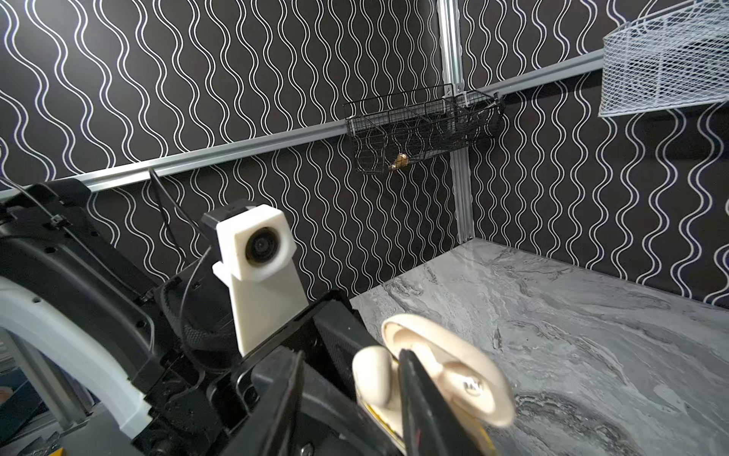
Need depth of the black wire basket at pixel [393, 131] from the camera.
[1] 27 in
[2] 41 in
1
